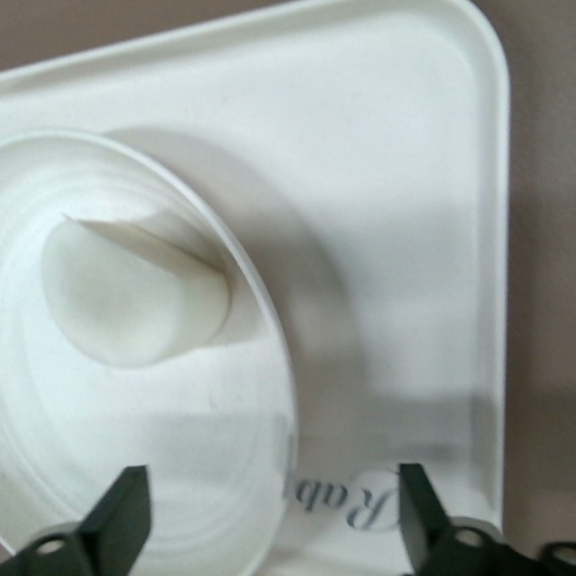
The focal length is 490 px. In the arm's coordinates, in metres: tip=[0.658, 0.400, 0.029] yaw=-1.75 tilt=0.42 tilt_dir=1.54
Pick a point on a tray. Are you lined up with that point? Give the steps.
Tray: pixel (337, 125)
Where the gripper would land: (303, 447)
Error right in the picture ≈ 0.016 m
Error up in the picture ≈ 0.116 m
Picture right, in the arm's axes = (cos(yaw), sin(yaw)) = (cos(-1.75), sin(-1.75)) = (-0.178, -0.984)
Picture up, in the arm's axes = (-sin(yaw), cos(yaw)) = (0.984, -0.178)
Move = error right * picture right + error up * picture up = 0.016 * (-0.178, -0.984) + 0.116 * (0.984, -0.178) = (0.111, -0.036) m
Target = tip + move = (0.658, 0.400) + (0.111, -0.036) = (0.769, 0.364) m
Distance to move = sqrt(0.111^2 + (-0.036)^2) = 0.117 m
Lined up (within 0.02 m)? 0.117 >= 0.02, so no
